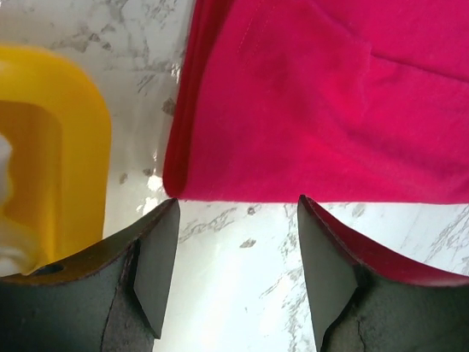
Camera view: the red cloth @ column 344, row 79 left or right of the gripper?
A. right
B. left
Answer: A.
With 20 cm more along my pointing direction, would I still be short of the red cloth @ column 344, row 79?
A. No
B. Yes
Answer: A.
